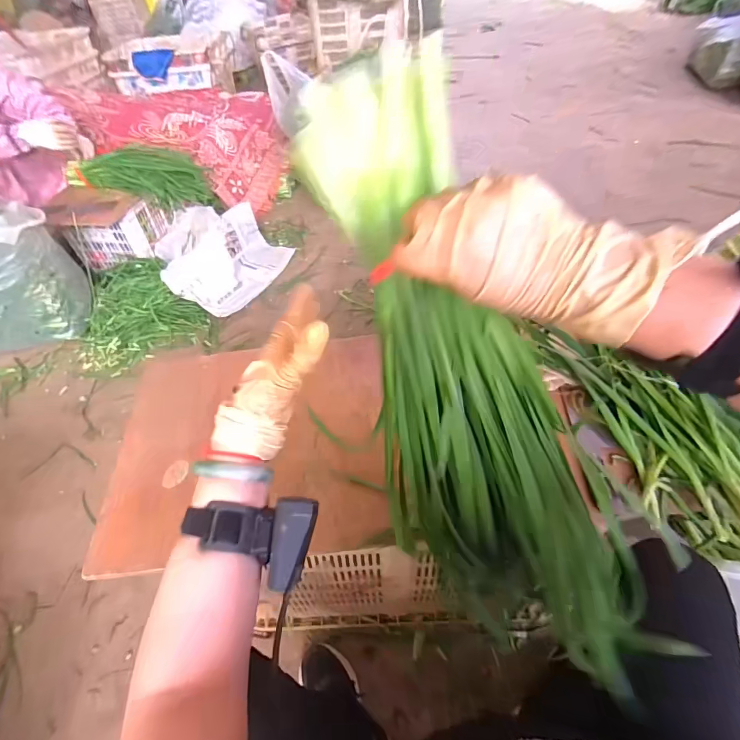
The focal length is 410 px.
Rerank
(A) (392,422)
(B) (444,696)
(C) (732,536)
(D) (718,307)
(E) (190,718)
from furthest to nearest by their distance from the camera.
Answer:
(B) (444,696) > (C) (732,536) > (A) (392,422) > (E) (190,718) > (D) (718,307)

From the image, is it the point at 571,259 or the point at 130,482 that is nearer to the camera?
the point at 571,259

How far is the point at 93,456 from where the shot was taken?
1.071m

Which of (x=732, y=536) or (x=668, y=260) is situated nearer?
(x=668, y=260)

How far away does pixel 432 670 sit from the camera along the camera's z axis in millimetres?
734

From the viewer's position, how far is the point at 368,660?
0.747 metres

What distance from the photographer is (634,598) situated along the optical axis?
463 millimetres

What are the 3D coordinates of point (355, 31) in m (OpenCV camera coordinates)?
(-0.076, -1.573, 1.969)

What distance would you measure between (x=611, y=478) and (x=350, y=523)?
0.382 m

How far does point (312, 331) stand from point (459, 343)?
122 mm

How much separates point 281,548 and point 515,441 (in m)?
0.208

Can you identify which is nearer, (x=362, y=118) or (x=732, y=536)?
(x=362, y=118)

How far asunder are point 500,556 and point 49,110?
2.024 m

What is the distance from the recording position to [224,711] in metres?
0.263

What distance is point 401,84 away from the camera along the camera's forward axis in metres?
0.301

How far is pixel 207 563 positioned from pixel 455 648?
0.662 meters

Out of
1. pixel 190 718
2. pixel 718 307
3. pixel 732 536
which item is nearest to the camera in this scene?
pixel 718 307

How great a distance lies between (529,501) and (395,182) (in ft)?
0.908

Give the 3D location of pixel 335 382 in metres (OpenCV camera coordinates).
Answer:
(-0.064, 0.025, 0.719)

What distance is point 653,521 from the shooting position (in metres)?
0.545

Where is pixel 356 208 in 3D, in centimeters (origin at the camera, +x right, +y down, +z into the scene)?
(-1.3, -13.1, 33.8)

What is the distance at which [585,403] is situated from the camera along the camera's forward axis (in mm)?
671

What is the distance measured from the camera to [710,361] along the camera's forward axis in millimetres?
225
